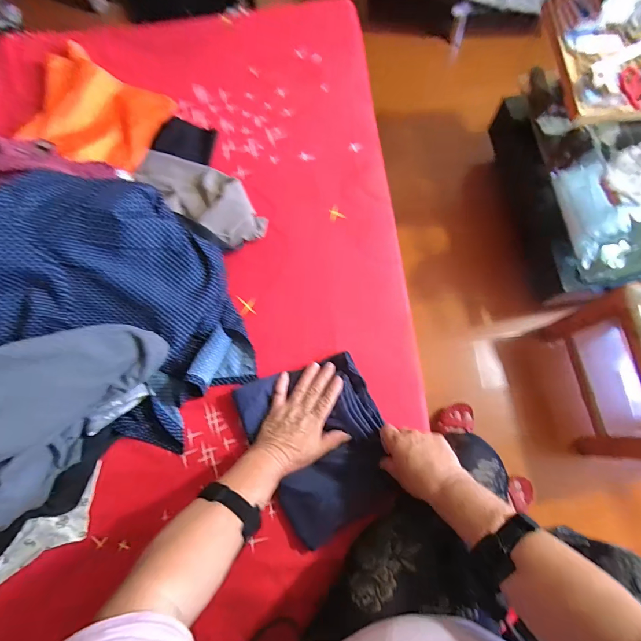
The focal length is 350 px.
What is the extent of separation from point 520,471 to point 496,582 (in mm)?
772

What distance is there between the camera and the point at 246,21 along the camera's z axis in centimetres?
79.4

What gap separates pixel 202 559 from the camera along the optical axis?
340 mm

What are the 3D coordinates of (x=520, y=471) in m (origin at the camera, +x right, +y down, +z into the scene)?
(0.583, 0.440, 0.947)

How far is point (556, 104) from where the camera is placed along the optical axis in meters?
0.92

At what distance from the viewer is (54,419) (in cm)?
45.1

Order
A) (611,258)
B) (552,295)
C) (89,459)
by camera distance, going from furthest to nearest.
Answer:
(552,295), (611,258), (89,459)

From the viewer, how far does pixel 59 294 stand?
1.617 feet

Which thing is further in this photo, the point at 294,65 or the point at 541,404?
the point at 541,404

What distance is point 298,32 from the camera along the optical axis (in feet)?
2.51

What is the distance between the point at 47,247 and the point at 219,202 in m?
0.24

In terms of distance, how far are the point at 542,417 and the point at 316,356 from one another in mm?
857

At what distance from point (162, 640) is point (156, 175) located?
0.65 m

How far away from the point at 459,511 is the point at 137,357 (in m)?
0.44

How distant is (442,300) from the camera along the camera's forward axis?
1.06m

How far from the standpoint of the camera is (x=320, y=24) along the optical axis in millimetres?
769

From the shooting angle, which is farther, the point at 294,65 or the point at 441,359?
the point at 441,359

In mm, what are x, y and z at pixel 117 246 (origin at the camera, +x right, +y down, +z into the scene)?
(-269, -94, 509)

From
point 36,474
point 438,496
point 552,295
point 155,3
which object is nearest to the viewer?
point 438,496

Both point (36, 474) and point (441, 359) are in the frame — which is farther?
point (441, 359)

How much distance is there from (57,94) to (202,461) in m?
0.71

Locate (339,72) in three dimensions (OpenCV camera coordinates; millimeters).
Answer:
(42, -468, 725)

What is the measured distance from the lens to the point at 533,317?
103.8 centimetres
